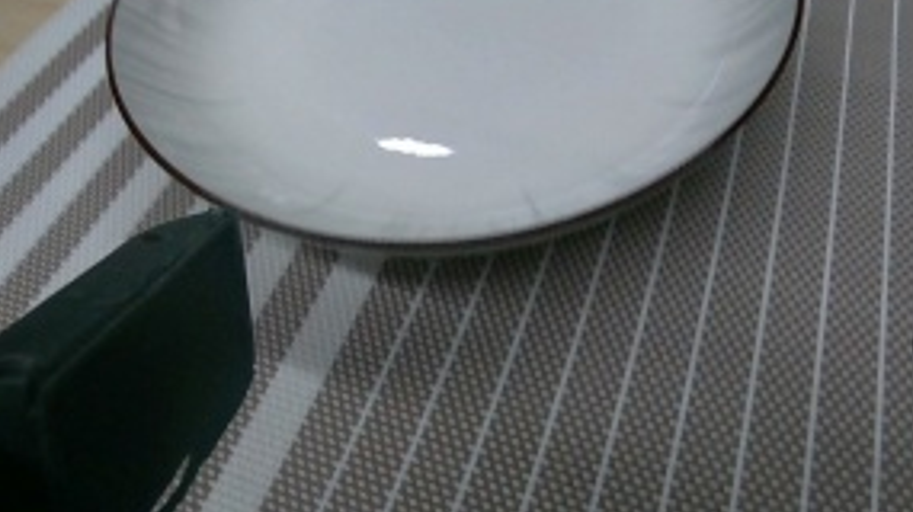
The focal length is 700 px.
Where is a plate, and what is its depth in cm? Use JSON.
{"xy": [459, 11], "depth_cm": 22.3}
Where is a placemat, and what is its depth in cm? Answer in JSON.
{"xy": [629, 395], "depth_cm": 14.8}
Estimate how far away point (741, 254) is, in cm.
16.7
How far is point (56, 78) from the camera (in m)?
0.217
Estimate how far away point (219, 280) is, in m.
0.076
